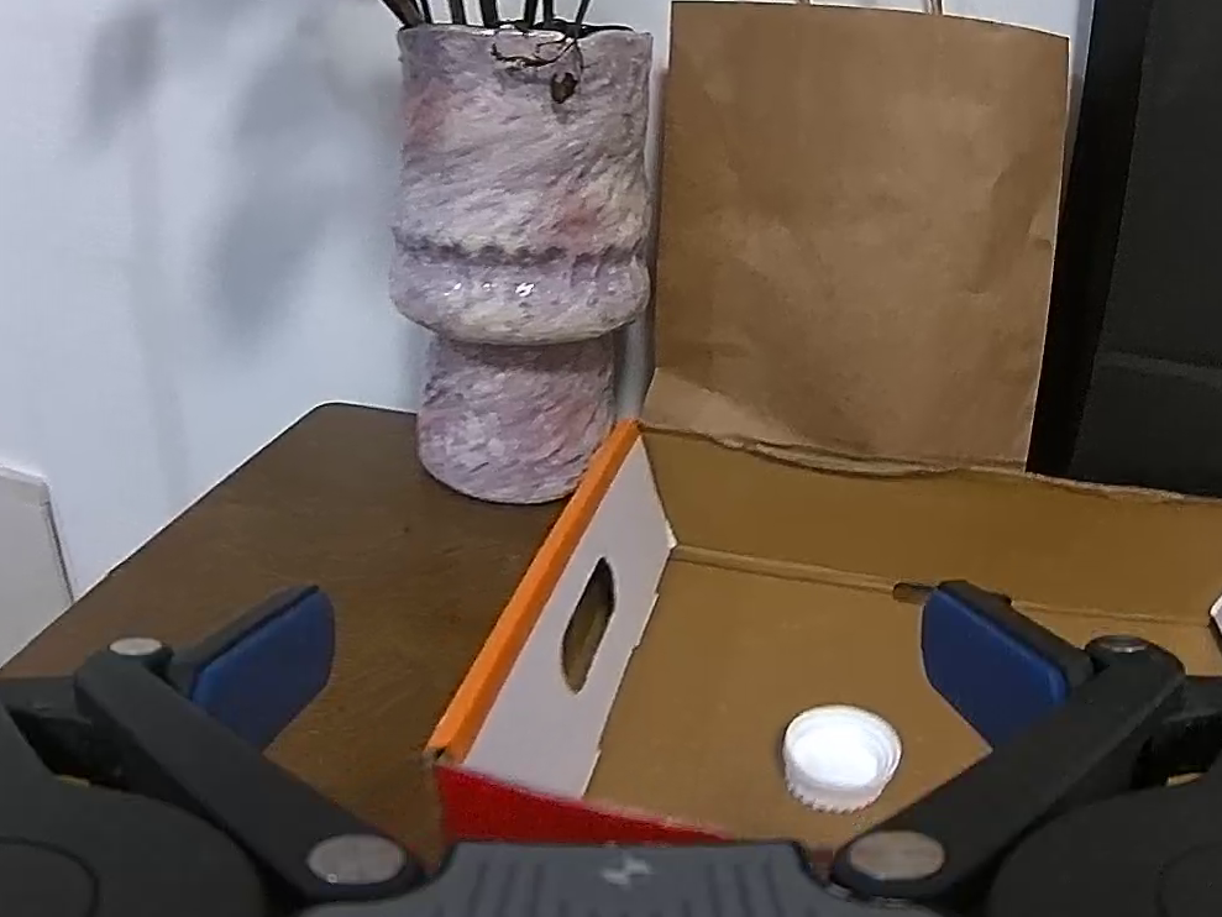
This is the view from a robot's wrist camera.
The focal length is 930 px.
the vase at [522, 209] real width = 12.7 cm
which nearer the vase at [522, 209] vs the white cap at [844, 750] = the white cap
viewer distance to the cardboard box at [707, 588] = 41.1 cm
